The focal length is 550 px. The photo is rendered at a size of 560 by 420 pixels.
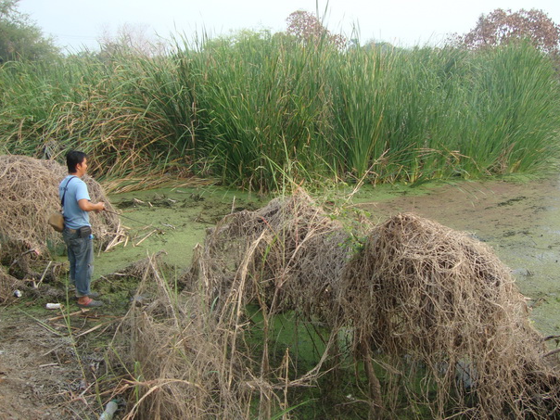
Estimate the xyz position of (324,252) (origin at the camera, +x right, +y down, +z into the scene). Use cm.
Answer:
(22, 21, 272)

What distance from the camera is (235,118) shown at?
5.98 meters

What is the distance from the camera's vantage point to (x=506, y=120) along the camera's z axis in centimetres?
729

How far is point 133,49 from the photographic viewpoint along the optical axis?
7504 mm

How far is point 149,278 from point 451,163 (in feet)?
15.0

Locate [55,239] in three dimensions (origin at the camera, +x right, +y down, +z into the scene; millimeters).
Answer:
(-1899, 251, 4642)

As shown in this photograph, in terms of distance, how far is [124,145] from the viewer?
701 cm

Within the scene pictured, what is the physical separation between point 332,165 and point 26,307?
3947mm

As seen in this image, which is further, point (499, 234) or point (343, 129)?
point (343, 129)

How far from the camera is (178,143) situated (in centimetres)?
708

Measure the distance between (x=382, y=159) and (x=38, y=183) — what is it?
12.8 feet

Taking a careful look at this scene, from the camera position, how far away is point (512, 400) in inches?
93.9

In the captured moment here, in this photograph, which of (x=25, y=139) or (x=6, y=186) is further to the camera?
(x=25, y=139)

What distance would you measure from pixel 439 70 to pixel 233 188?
4.39 meters

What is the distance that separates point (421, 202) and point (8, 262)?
4.22 m

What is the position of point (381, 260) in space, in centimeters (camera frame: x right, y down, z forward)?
(44, 22, 237)

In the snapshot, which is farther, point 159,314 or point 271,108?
point 271,108

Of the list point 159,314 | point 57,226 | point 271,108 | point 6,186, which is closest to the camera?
point 159,314

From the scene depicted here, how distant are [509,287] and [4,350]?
2.65 m

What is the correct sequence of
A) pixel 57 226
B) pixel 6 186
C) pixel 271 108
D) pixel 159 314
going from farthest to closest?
1. pixel 271 108
2. pixel 6 186
3. pixel 57 226
4. pixel 159 314

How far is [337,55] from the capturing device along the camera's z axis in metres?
6.62

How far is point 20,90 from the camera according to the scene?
7.37 meters

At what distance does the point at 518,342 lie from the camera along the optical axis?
2385 mm
